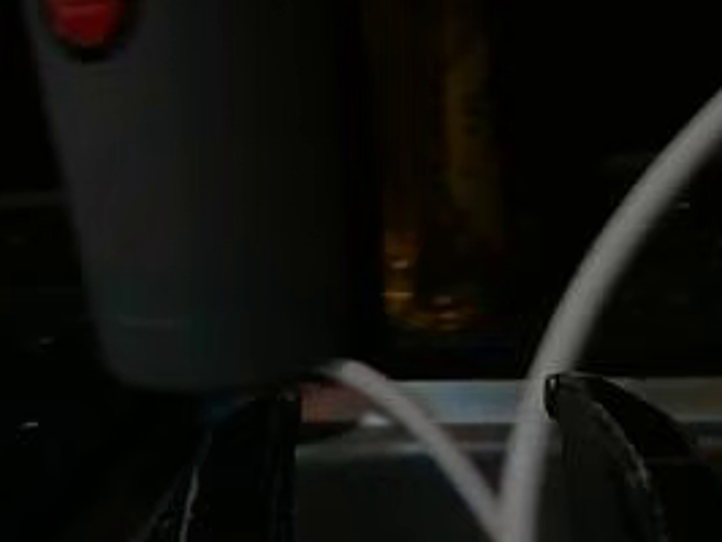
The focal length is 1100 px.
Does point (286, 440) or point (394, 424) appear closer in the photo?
point (286, 440)

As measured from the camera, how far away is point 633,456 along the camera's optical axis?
9.0 centimetres

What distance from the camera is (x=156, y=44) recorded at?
40.2cm

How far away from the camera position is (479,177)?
46.8 cm

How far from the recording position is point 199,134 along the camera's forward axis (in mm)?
412

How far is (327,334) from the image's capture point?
0.46 metres

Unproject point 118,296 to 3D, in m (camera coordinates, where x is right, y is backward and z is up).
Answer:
(-0.099, -0.446, -0.010)

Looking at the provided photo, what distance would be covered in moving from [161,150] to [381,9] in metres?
0.11

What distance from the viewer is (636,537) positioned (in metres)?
0.09

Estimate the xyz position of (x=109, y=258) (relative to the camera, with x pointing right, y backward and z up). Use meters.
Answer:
(-0.102, -0.441, 0.005)

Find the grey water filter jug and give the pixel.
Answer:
(194, 58)

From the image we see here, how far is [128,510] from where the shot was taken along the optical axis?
40.0cm

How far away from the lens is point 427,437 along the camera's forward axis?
43.6cm

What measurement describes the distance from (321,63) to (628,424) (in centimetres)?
34.9

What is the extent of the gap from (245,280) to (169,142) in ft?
0.20

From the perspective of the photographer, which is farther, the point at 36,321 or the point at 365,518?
the point at 36,321

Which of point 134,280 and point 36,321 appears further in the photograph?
point 36,321

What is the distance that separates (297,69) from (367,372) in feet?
0.42
